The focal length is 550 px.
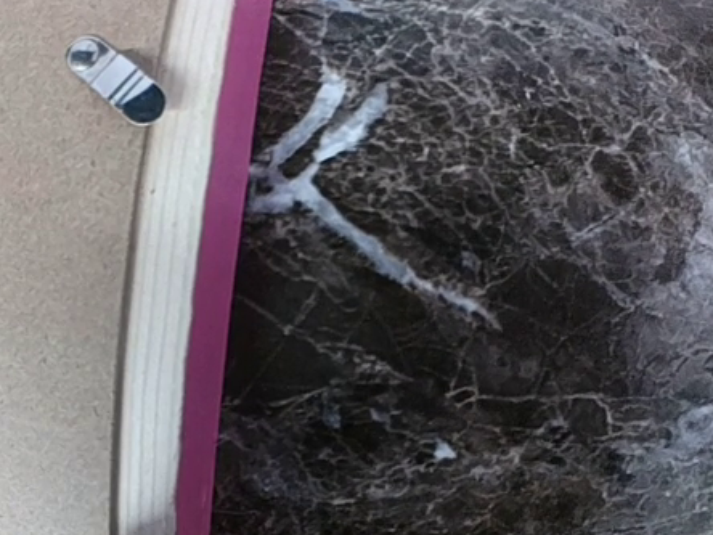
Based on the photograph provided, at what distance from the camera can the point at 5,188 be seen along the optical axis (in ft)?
0.323

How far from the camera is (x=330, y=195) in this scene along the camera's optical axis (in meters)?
0.105

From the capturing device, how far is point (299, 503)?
0.343 feet

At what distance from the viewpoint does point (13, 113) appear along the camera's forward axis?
9.8 centimetres

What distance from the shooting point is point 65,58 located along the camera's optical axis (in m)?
0.098

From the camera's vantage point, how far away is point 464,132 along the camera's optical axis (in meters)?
0.102

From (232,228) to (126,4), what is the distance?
0.054 meters

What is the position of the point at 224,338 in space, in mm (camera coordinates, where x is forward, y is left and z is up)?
(104, 26, -14)

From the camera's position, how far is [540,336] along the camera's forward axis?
0.099m

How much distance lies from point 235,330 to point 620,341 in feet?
0.248

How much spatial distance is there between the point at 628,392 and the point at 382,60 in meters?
0.080

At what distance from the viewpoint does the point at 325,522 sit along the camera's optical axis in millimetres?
104

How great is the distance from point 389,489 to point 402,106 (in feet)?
0.244

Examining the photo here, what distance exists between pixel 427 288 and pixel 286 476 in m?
0.047

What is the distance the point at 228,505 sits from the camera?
10.7cm

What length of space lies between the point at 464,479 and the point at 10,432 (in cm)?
9.7

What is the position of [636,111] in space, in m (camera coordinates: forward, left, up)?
(0.097, -0.056, 0.031)

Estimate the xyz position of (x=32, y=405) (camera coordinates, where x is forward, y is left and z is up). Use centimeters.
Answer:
(10.0, 6.9, -2.9)
